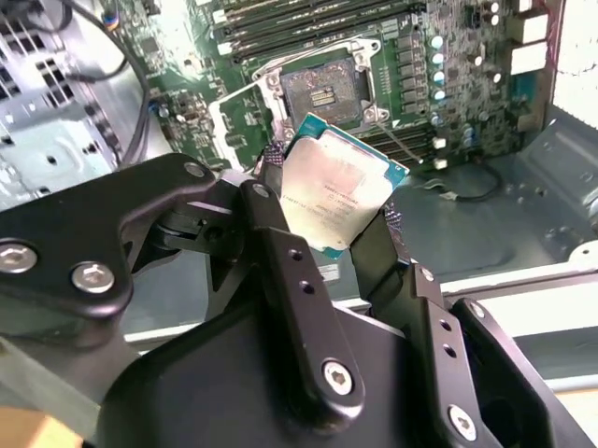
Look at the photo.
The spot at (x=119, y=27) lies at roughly 28.0 centimeters from the camera.
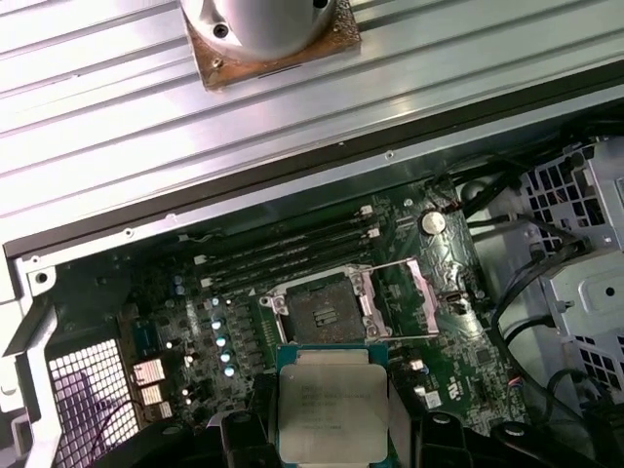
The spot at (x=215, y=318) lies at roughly 33.8 centimeters from the camera.
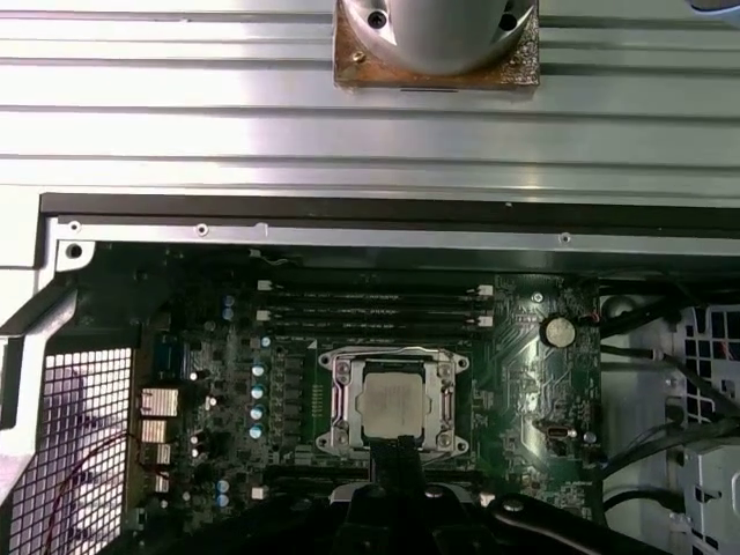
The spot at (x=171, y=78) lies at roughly 35.7 centimeters from the camera.
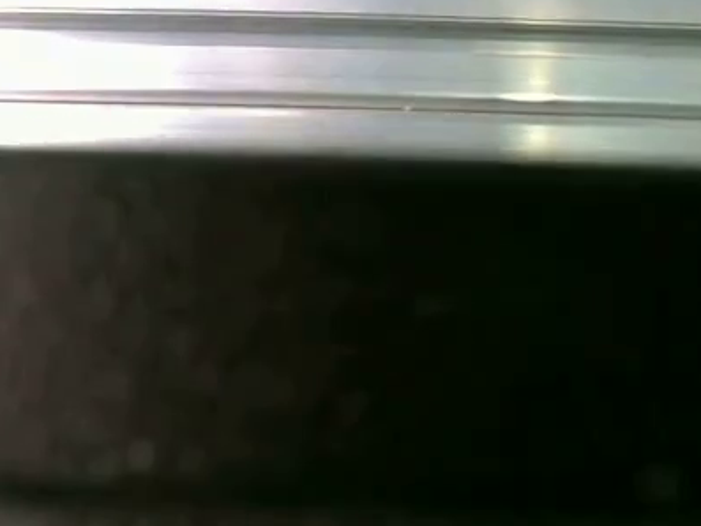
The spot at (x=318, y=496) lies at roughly 15.8 centimeters from the camera.
